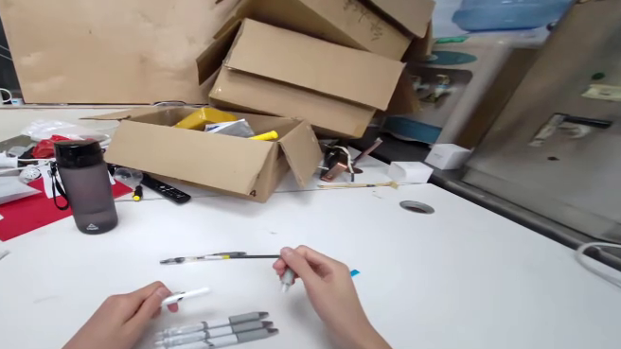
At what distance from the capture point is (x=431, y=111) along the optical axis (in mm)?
1163

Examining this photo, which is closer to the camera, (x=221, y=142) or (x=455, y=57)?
(x=221, y=142)

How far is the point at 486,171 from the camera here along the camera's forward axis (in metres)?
0.905

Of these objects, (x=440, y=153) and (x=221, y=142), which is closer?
(x=221, y=142)

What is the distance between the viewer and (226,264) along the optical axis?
0.464 metres

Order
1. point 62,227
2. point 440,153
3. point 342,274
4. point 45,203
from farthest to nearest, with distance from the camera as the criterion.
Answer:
1. point 440,153
2. point 45,203
3. point 62,227
4. point 342,274

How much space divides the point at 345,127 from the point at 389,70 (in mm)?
213

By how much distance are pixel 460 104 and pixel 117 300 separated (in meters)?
1.103

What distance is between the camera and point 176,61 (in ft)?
3.229

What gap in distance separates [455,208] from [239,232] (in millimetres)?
502

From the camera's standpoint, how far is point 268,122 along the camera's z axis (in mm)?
855

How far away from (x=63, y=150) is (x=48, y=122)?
0.630m

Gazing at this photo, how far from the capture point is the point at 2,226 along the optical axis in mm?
413

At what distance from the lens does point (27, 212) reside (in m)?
0.462

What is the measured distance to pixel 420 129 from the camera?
118.7cm

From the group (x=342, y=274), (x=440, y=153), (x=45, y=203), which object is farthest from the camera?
(x=440, y=153)

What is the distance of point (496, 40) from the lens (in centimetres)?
98.5

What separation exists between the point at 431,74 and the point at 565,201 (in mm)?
611

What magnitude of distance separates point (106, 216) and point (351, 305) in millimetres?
421

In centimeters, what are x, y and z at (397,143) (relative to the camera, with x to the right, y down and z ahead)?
(28.0, -14.4, 121.1)

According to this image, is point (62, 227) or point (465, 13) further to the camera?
point (465, 13)

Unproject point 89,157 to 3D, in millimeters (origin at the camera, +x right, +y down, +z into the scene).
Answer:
(-343, -37, 390)

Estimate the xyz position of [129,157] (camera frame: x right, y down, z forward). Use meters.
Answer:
(-0.407, -0.053, 0.593)
